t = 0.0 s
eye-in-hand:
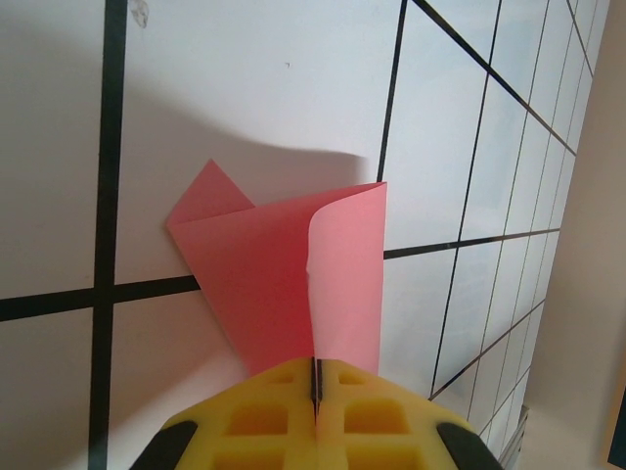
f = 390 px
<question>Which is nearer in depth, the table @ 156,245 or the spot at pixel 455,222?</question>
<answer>table @ 156,245</answer>
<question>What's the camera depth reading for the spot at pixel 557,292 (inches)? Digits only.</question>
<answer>23.0</answer>
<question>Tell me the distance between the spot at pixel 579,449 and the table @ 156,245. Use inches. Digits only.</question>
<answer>29.3</answer>
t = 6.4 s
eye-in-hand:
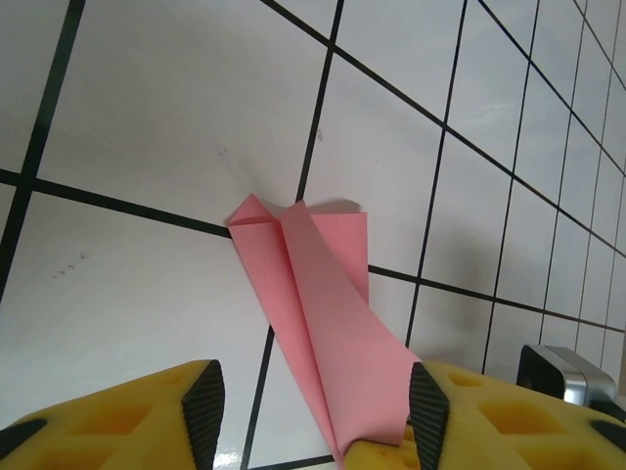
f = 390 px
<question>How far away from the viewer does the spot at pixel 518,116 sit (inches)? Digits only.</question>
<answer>12.2</answer>
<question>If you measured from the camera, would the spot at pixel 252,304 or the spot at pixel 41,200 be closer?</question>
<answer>spot at pixel 41,200</answer>
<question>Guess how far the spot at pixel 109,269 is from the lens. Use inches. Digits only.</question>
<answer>5.1</answer>
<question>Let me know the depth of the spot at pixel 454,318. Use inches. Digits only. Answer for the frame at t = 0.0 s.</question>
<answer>9.9</answer>
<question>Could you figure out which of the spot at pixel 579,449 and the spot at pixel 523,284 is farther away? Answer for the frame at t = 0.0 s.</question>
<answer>spot at pixel 579,449</answer>
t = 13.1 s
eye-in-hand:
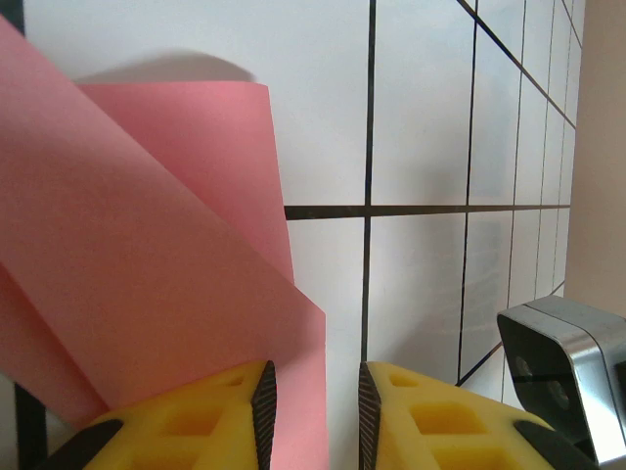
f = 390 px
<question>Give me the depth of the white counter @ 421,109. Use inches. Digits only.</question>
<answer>6.3</answer>
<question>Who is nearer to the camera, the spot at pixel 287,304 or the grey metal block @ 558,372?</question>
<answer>spot at pixel 287,304</answer>
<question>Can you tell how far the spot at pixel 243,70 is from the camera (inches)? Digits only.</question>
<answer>3.6</answer>
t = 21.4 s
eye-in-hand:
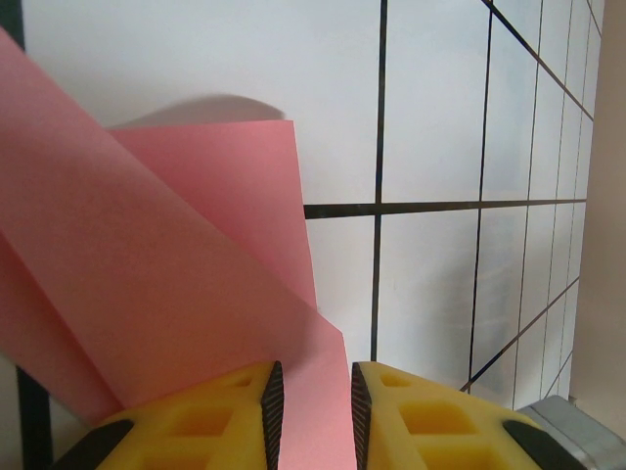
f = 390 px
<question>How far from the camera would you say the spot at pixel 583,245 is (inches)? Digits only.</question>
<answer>21.5</answer>
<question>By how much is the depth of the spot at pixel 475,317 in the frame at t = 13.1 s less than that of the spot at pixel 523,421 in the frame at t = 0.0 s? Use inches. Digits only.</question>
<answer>14.8</answer>
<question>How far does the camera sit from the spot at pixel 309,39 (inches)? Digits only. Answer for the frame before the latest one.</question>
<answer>4.2</answer>
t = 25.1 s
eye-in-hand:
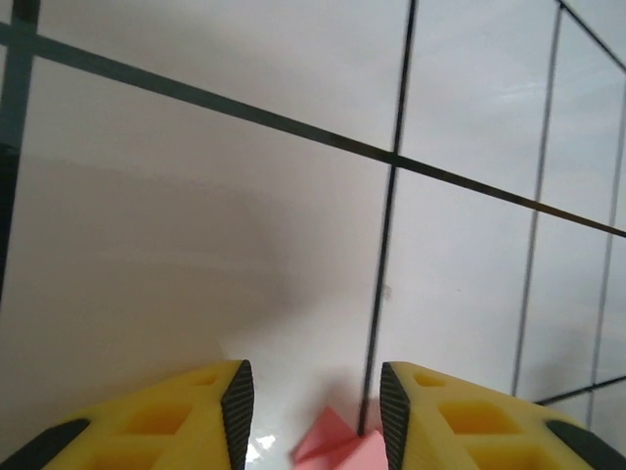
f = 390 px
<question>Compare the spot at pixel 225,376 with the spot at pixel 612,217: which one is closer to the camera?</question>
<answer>spot at pixel 225,376</answer>
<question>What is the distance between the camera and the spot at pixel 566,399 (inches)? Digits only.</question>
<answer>8.7</answer>
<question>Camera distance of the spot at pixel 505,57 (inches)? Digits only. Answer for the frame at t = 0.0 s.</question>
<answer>9.1</answer>
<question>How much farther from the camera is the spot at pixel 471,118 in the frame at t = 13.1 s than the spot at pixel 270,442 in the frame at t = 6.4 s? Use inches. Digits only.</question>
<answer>1.3</answer>
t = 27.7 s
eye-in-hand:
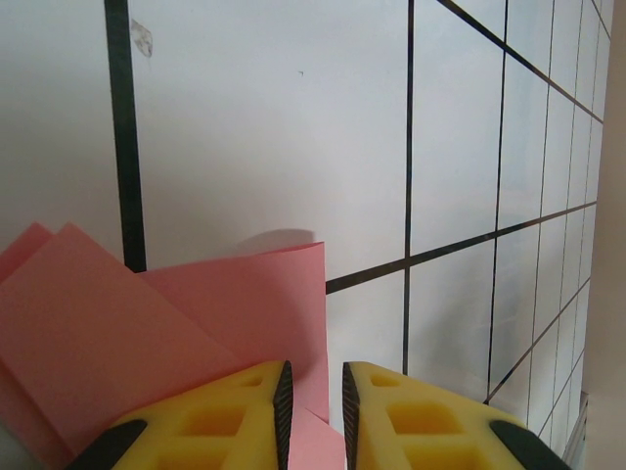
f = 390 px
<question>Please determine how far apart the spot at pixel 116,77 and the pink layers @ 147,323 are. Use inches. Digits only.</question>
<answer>1.7</answer>
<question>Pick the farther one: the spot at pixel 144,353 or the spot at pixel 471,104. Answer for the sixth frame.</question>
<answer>spot at pixel 471,104</answer>
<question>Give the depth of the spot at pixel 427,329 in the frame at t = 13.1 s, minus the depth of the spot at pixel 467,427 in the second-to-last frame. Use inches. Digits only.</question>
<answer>4.3</answer>
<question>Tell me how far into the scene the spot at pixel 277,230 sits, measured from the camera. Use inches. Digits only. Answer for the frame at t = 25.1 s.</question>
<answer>4.1</answer>
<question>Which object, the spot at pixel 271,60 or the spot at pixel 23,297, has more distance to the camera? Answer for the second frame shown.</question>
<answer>spot at pixel 271,60</answer>
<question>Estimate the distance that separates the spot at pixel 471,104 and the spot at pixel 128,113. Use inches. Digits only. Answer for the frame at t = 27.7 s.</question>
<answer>6.2</answer>
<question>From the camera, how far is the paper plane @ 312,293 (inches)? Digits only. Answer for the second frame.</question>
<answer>6.9</answer>
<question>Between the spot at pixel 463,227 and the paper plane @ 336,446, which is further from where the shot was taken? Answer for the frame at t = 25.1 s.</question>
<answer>spot at pixel 463,227</answer>
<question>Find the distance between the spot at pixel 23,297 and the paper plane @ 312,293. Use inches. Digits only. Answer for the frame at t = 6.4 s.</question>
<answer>4.2</answer>
